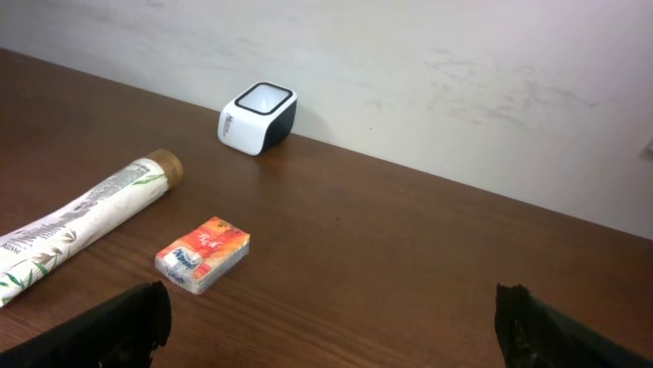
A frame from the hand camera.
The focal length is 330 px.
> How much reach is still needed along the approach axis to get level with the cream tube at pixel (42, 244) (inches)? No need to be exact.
6 inches from the fingertips.
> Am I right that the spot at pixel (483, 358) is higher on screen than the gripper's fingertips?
Nope.
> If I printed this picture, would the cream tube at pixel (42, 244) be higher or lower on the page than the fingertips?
The cream tube at pixel (42, 244) is higher in the picture.
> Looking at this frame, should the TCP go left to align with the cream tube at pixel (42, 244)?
yep
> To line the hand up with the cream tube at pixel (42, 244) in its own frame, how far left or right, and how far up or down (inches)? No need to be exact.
You'd move 9 inches left and 3 inches down.
